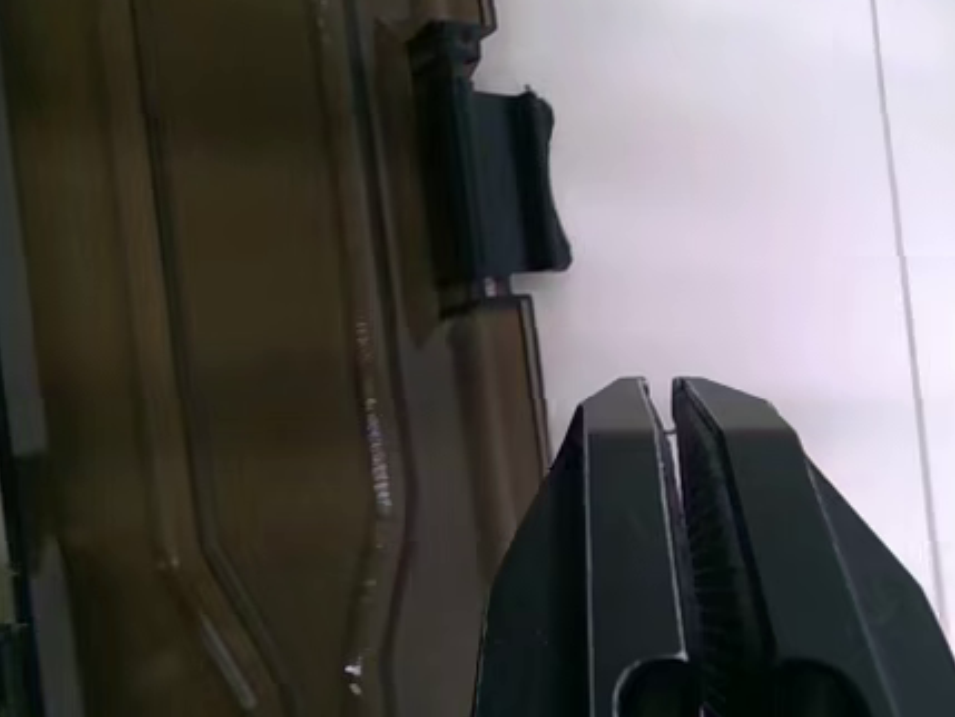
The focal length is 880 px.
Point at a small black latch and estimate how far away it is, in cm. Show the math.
Pixel: (495, 228)
Edges: (472, 24), (505, 276)
Span in the image = √((505 − 472)² + (276 − 24)²) = 254 px
True span ≈ 5.1 cm
Distance from the camera = focal length × true span ÷ span in the image = 880 × 5.1 ÷ 254 = 17.7 cm
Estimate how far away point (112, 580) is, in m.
0.125
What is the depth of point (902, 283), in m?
0.262
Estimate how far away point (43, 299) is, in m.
0.124
